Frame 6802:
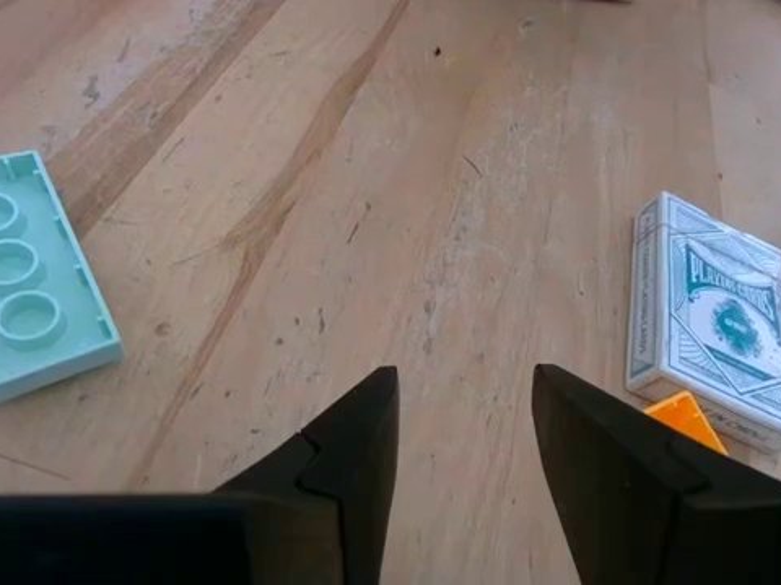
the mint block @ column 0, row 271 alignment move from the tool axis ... 0.112 metres to the left; 0.016 metres up
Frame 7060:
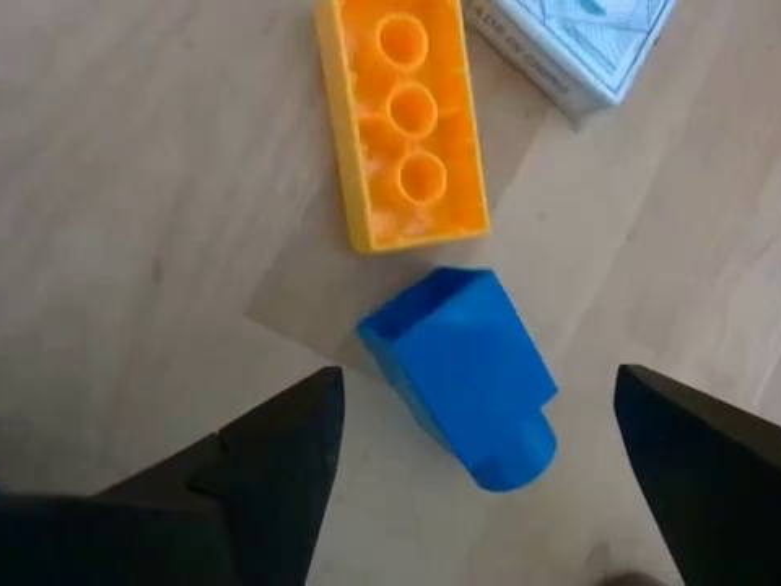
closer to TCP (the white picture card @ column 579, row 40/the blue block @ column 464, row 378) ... The blue block
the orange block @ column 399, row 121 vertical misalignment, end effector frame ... 0.051 metres up
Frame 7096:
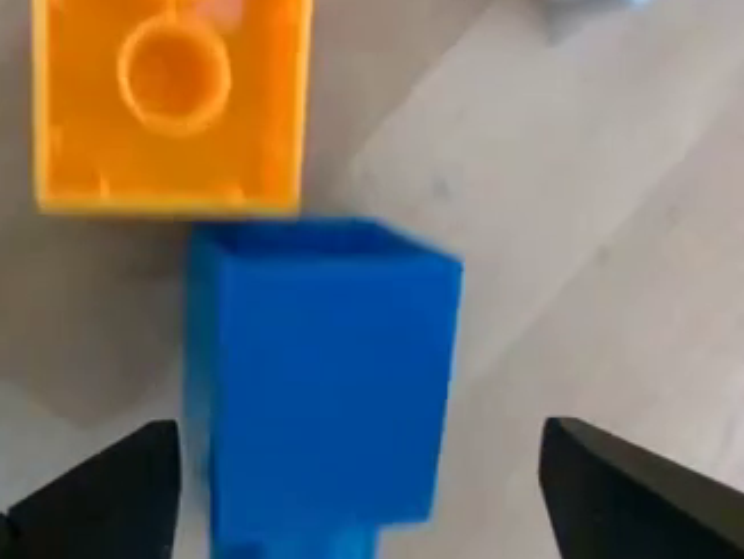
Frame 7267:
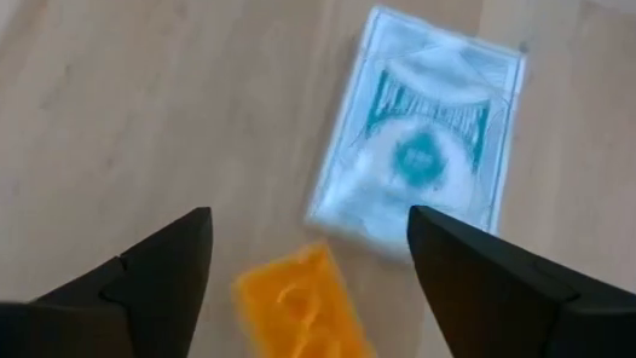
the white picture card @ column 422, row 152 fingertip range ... 0.057 metres
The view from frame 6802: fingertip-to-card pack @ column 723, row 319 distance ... 0.136 metres
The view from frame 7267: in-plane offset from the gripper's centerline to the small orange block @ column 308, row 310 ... 0.001 metres to the right; 0.031 metres down
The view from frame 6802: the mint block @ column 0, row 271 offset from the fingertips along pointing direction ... 0.026 metres
